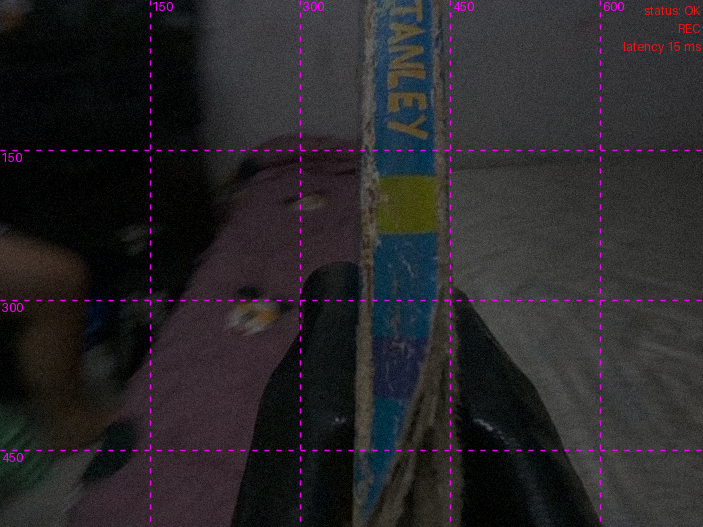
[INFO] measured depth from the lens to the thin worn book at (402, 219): 6cm.
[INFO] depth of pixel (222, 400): 59cm.
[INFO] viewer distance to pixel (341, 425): 6cm.
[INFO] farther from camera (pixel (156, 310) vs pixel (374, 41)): Pixel (156, 310).
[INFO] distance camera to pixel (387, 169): 7cm.
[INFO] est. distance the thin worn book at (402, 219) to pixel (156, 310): 115cm.
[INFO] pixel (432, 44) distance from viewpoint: 8cm.
